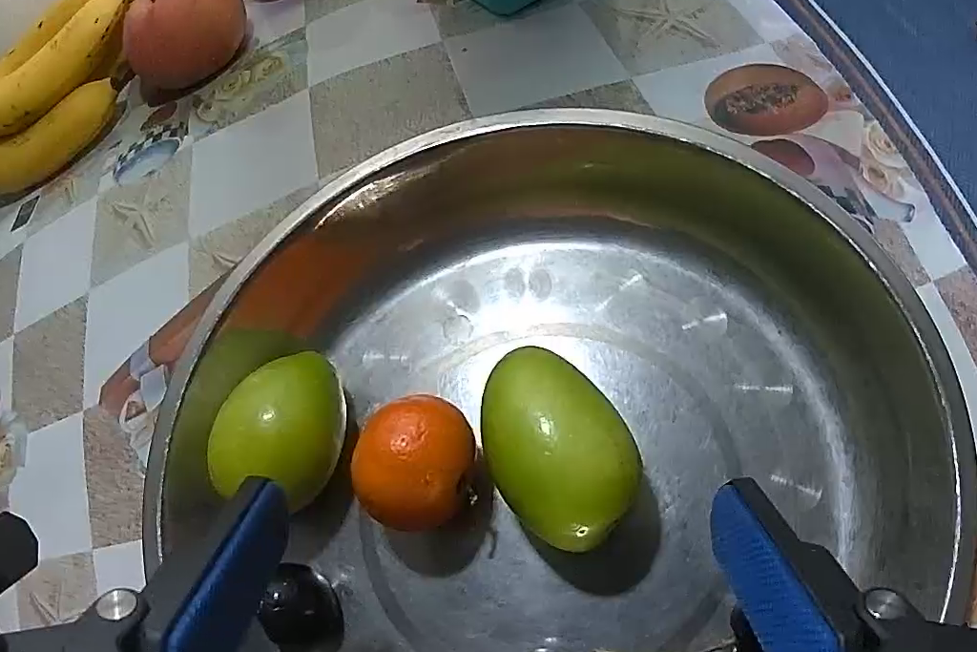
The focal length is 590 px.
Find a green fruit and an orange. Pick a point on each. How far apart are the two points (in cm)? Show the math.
Green fruit: pixel (564, 463), depth ≈ 13.3 cm
Orange: pixel (415, 451), depth ≈ 14.2 cm
Offset in the image plane ≈ 3.6 cm
Depth offset = 14.2 - 13.3 = 0.9 cm
Straight-line distance = sqrt(offset in the image plane^2 + depth offset^2) = sqrt(3.6^2 + 0.9^2) = 3.7 cm
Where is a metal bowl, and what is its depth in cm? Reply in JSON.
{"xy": [749, 329], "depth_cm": 16.8}
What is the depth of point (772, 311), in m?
0.17
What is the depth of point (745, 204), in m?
0.16
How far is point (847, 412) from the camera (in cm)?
14.7
